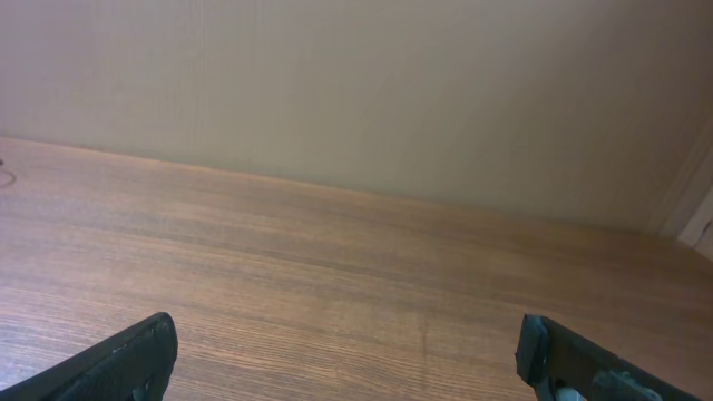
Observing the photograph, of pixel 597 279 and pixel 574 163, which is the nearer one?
pixel 597 279

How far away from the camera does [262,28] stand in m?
0.550

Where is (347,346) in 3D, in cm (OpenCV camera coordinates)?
(-0.5, 13.2, 32.3)

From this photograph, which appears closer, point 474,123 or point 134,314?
point 134,314

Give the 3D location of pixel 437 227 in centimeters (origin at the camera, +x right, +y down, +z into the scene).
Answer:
(12.7, 4.2, 54.4)

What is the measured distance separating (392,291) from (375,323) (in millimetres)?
55

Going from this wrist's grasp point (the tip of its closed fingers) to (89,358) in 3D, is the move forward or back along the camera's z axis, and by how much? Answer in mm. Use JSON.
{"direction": "back", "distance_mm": 27}

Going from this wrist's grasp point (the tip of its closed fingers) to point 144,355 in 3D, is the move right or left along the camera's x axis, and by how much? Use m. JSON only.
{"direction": "left", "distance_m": 0.047}

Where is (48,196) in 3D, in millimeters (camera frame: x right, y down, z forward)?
(-416, -4, 488)

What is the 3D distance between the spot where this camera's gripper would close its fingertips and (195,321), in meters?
0.284

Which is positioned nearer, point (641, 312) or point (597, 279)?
point (641, 312)

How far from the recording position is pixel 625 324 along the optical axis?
397mm

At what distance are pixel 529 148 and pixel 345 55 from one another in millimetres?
330

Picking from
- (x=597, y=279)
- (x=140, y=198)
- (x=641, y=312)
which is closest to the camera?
(x=641, y=312)

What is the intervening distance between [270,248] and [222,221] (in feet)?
0.304

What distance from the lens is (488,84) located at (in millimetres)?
551

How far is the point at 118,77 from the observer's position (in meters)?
0.602

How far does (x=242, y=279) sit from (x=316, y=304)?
88 mm

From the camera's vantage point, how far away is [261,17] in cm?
54.4

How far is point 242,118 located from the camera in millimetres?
612

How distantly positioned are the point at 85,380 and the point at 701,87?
0.746m

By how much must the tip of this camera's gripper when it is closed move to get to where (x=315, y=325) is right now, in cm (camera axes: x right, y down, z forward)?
(-3.5, 8.5, 24.7)

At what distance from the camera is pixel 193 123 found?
623 mm

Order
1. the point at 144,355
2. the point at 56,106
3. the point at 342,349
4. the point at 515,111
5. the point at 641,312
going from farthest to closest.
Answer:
the point at 56,106 > the point at 515,111 > the point at 641,312 > the point at 342,349 > the point at 144,355

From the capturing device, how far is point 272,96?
591mm

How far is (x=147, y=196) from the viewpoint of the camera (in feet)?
1.712

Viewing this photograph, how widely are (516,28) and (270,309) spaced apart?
0.502m
